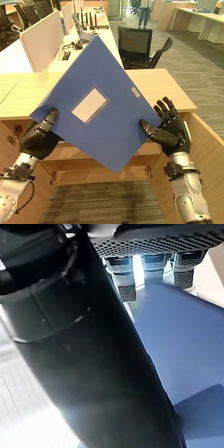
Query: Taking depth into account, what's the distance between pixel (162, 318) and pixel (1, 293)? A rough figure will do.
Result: The actual distance between pixel (162, 318) and pixel (1, 293) is close to 10 centimetres.
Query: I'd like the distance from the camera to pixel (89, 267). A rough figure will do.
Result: From the lens, pixel (89, 267) is about 6 centimetres away.
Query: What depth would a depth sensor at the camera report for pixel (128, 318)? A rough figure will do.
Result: The z-distance from the camera to pixel (128, 318) is 8 centimetres.
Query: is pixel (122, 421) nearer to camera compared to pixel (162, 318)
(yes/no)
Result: Yes.
